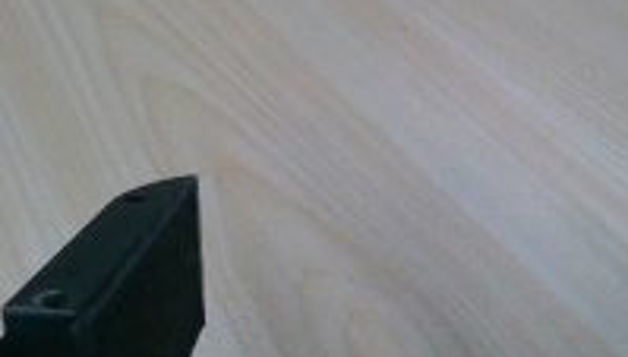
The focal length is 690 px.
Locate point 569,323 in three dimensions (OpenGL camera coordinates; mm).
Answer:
(50, -28, -130)

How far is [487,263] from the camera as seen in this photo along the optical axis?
0.141 m

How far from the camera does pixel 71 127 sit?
186mm

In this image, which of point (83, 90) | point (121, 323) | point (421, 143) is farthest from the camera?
point (83, 90)

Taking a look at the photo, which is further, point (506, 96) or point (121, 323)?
point (506, 96)

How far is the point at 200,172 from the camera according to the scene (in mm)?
169

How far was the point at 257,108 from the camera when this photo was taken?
7.09 inches

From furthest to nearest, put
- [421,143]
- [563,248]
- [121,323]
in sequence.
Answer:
[421,143], [563,248], [121,323]

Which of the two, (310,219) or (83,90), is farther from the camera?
(83,90)

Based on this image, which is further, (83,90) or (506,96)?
(83,90)

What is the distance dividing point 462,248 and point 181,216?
73 mm

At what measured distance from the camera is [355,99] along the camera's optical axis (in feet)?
0.580

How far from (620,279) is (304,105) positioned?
87 mm

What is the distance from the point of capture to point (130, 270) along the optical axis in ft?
0.246

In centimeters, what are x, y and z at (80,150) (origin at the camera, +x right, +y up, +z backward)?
(-5.9, 0.7, -18.1)

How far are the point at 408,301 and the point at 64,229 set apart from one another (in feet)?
0.271

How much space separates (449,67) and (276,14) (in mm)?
56

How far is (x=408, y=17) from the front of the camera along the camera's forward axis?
7.62 inches

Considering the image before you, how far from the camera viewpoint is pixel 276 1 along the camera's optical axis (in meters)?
0.207

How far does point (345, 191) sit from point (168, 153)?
0.154 ft

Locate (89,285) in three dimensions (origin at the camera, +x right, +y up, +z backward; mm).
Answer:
(-22, -11, -70)

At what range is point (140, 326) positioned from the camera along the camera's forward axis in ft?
0.255

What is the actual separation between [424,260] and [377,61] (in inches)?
2.48
